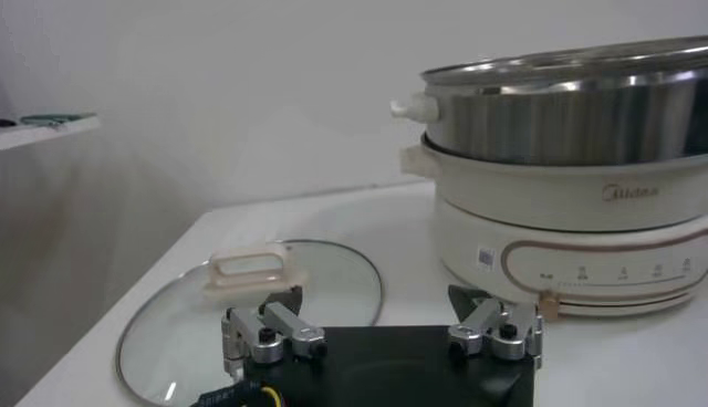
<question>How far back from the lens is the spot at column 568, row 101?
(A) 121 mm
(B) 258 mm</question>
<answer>B</answer>
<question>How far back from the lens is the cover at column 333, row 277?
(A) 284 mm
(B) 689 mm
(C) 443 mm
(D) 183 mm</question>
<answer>C</answer>
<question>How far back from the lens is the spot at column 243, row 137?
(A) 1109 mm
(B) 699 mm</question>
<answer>B</answer>
